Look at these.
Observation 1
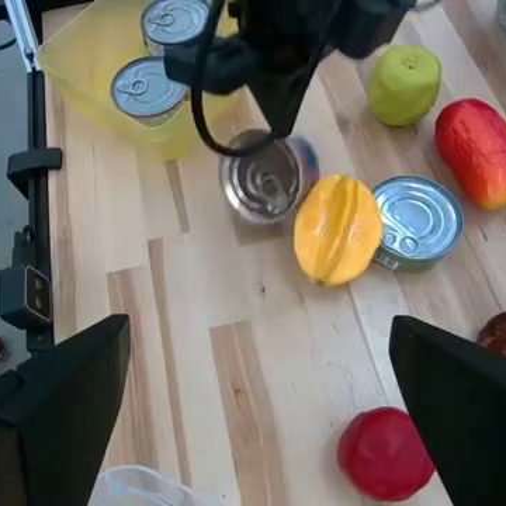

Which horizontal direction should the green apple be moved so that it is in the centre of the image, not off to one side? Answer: Left.
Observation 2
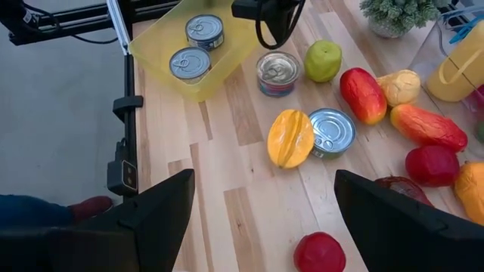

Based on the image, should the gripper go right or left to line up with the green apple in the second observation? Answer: Right.
